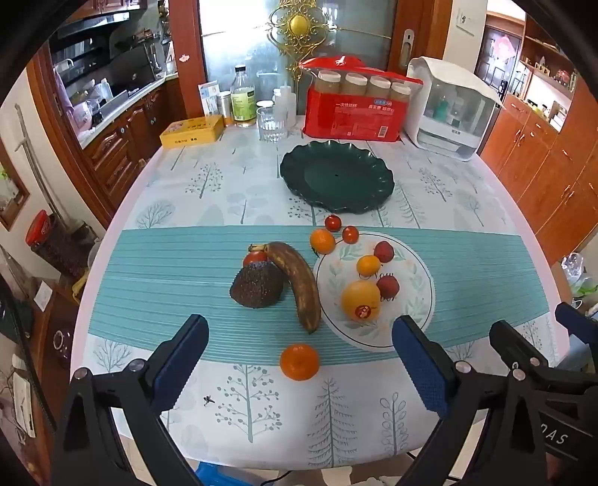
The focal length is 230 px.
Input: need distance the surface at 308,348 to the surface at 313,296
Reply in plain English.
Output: The 3D distance between the surface at 308,348 and the surface at 313,296 comes to 69 millimeters.
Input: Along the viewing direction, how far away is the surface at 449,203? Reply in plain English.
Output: Relative to the camera, the surface at 449,203 sits at a depth of 456 millimeters.
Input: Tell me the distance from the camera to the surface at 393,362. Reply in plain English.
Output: The depth at the surface at 393,362 is 271 millimeters.
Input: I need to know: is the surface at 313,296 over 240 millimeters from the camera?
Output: yes
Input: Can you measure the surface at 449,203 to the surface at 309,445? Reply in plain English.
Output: Between the surface at 449,203 and the surface at 309,445, the distance is 557 millimeters.
